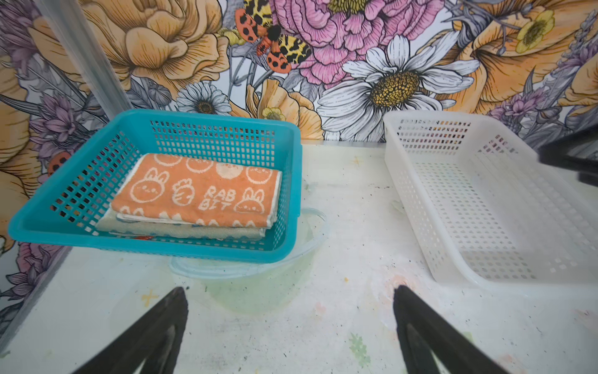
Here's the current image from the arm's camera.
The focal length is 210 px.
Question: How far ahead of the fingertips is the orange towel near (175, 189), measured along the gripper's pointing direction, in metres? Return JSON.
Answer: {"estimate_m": 0.262}

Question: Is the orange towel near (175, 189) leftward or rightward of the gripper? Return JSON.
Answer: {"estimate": "left"}

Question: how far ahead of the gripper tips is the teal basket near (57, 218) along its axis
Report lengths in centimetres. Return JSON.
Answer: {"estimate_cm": 18.0}

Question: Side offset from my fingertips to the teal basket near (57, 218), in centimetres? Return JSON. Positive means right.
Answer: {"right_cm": -32.1}

